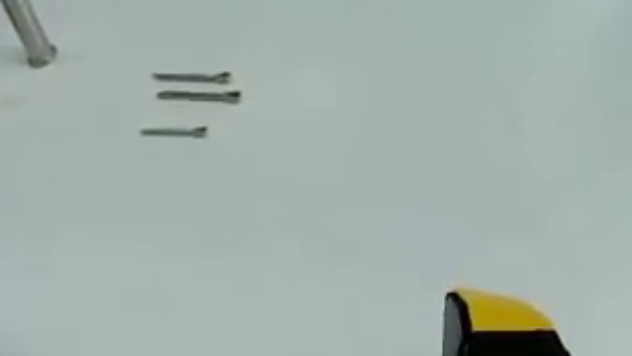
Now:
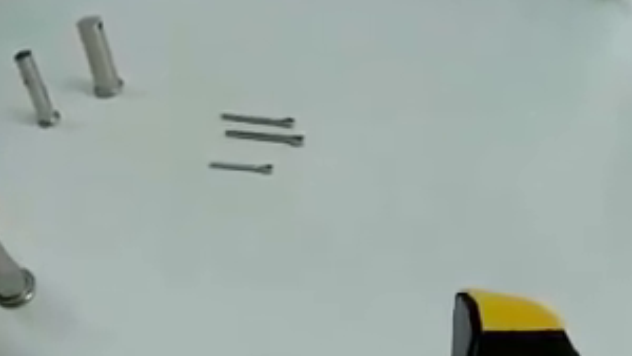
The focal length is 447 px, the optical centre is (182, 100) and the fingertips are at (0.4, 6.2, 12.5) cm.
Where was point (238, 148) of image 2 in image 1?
[172, 111]
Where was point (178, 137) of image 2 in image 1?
[111, 104]
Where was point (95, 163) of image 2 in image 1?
[28, 140]
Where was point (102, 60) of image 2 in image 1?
[30, 29]
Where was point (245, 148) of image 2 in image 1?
[179, 110]
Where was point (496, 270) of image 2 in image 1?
[461, 231]
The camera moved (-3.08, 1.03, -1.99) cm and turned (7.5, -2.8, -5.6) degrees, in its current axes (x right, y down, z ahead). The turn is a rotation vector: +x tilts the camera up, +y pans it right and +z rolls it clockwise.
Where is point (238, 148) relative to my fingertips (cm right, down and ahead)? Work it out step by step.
Same point in image 1: (172, 111)
Lens distortion: small
Corrected for the turn = (172, 111) rotated by (-7.5, 2.8, 5.6) degrees = (190, 170)
Shift in x = 190 - 238 = -48 px
Pixels from centre = 190 - 182 = 8 px
Depth = (focal length · move right - pixels from centre · move ahead) / shift = (447 · (-3.08) - 8 · (-1.99)) / (-48) = (-1376.76 - (-15.92)) / (-48) = -1360.84 / (-48) = 28.4 cm
Right of the camera = (x - centre x) · depth / focal length = (238 - 182) · 28.4 / 447 = 3.6 cm
Down from the camera = (y - centre y) · depth / focal length = (148 - 100) · 28.4 / 447 = 3.0 cm
Offset = (right, down, depth) - fingertips = (3.6, 3.0, 28.4) - (0.4, 6.2, 12.5) = (3.2, -3.2, 15.9) cm
Between the fingers? no
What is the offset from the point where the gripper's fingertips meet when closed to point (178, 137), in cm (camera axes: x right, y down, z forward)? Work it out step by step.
Same point in image 1: (111, 104)
Lens distortion: small
Corrected for the turn = (111, 104) rotated by (-7.5, 2.8, 5.6) degrees = (130, 157)
Shift in x = 130 - 178 = -48 px
Pixels from centre = 130 - 182 = -52 px
Depth = (focal length · move right - pixels from centre · move ahead) / shift = (447 · (-3.08) - (-52) · (-1.99)) / (-48) = (-1376.76 - 103.48) / (-48) = -1480.24 / (-48) = 30.8 cm
Right of the camera = (x - centre x) · depth / focal length = (178 - 182) · 30.8 / 447 = -0.3 cm
Down from the camera = (y - centre y) · depth / focal length = (137 - 100) · 30.8 / 447 = 2.5 cm
Offset = (right, down, depth) - fingertips = (-0.3, 2.5, 30.8) - (0.4, 6.2, 12.5) = (-0.7, -3.7, 18.3) cm
Between the fingers? no
